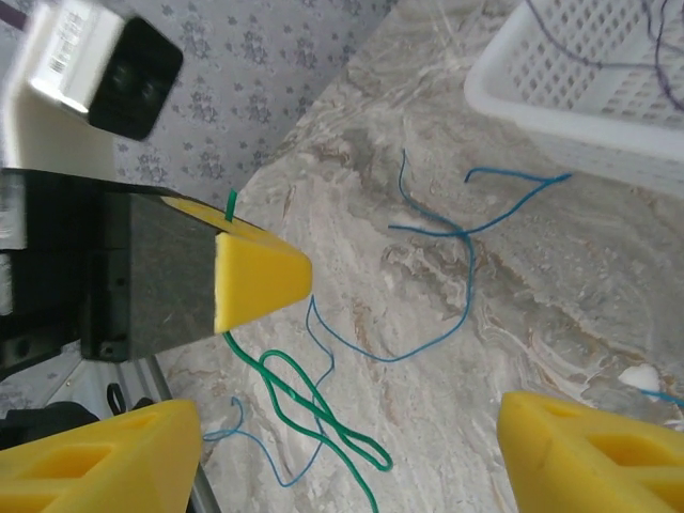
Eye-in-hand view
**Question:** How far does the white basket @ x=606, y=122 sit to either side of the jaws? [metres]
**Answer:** Right by 0.140m.

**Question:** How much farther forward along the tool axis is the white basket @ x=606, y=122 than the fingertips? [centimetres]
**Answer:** Approx. 16.0cm.

